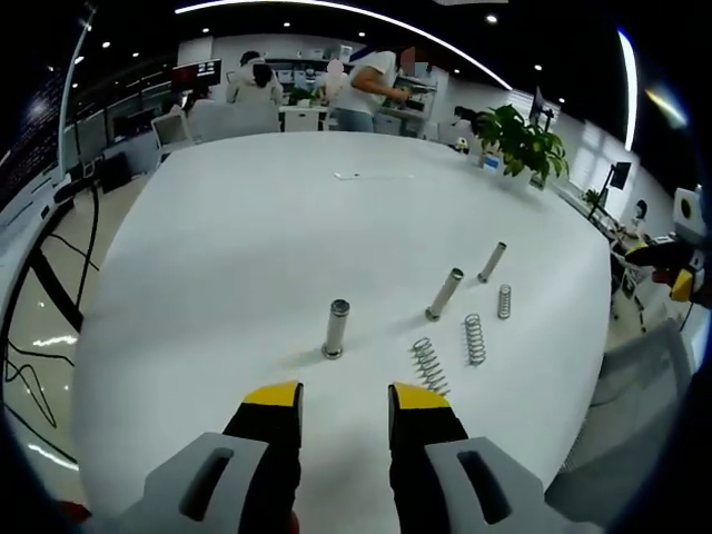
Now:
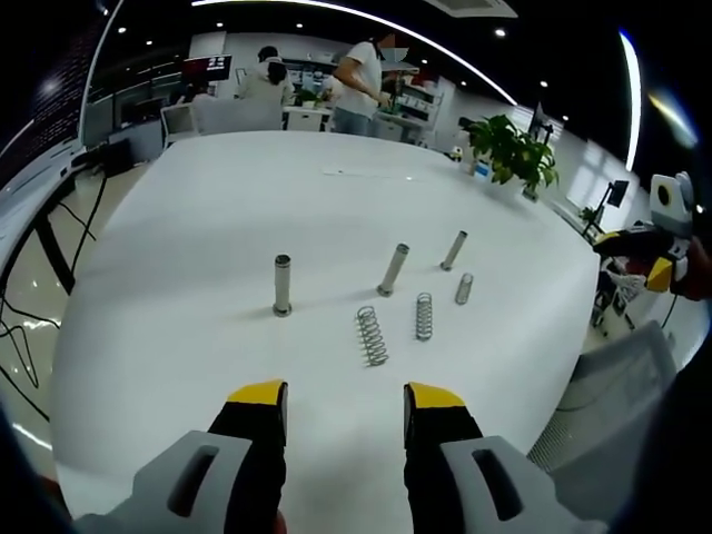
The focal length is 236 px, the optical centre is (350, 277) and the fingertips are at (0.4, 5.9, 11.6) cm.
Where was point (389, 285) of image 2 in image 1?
[439, 310]
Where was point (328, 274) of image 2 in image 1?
[372, 300]
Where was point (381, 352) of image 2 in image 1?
[442, 385]
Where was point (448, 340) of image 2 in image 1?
[499, 363]
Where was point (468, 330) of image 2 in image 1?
[514, 347]
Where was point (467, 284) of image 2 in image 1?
[506, 295]
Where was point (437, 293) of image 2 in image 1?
[482, 310]
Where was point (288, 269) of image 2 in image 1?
[345, 318]
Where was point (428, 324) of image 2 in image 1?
[480, 347]
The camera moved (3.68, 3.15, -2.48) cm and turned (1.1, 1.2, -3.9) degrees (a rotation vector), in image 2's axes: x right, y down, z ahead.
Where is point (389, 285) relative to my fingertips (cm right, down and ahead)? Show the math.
Same point in image 1: (439, 310)
Lens distortion: too large to triangulate
Depth: about 23.3 cm
Right of the camera = (x - centre x) * depth / focal length = (389 - 350) * 23.3 / 236 = 3.9 cm
Down from the camera = (y - centre y) * depth / focal length = (285 - 277) * 23.3 / 236 = 0.8 cm
Offset = (right, down, depth) - fingertips = (3.9, 0.8, 23.3) - (0.4, 5.9, 11.6) = (3.5, -5.1, 11.7) cm
Would closing now pinch that exact spot? no
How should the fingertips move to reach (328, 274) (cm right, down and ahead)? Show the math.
Same point in image 1: (372, 300)
Lens distortion: small
Corrected for the turn = (372, 300) rotated by (-1.1, -1.2, 3.9) degrees = (365, 306)
Shift in x = 365 - 328 = 37 px
Pixels from centre = 365 - 350 = 15 px
Depth = (focal length * move right - pixels from centre * move ahead) / shift = (236 * 3.68 - 15 * (-2.48)) / 37 = (868.48 - (-37.2)) / 37 = 905.68 / 37 = 24.5 cm
Right of the camera = (x - centre x) * depth / focal length = (328 - 350) * 24.5 / 236 = -2.3 cm
Down from the camera = (y - centre y) * depth / focal length = (274 - 277) * 24.5 / 236 = -0.3 cm
Offset = (right, down, depth) - fingertips = (-2.3, -0.3, 24.5) - (0.4, 5.9, 11.6) = (-2.7, -6.2, 12.9) cm
Would closing now pinch that exact spot? no
